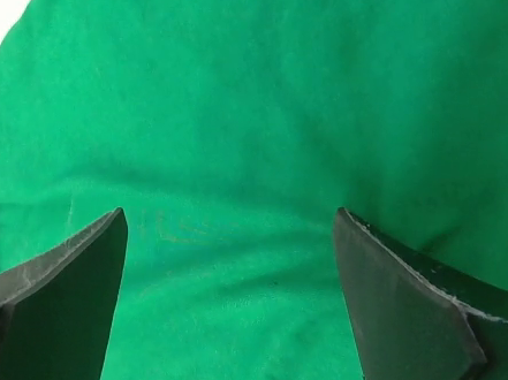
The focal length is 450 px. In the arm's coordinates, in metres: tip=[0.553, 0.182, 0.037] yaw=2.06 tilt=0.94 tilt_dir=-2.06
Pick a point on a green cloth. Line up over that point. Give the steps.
Green cloth: pixel (236, 62)
Spot straight below the gripper: (269, 210)
Gap right in the picture ≈ -0.014 m
Gap up in the picture ≈ 0.054 m
Picture right, in the arm's axes = (cos(yaw), sin(yaw)) = (cos(2.06), sin(2.06)) = (-0.470, 0.883)
Picture up, in the arm's axes = (-sin(yaw), cos(yaw)) = (-0.883, -0.470)
Move = gap right × picture right + gap up × picture up = -0.014 × (-0.470, 0.883) + 0.054 × (-0.883, -0.470) = (-0.041, -0.038) m
Goal = tip + move = (0.553, 0.182) + (-0.041, -0.038) = (0.512, 0.144) m
Distance to move = √((-0.041)² + (-0.038)²) = 0.056 m
Lined up before moving (within 0.02 m)? 0.056 ≥ 0.02, so no
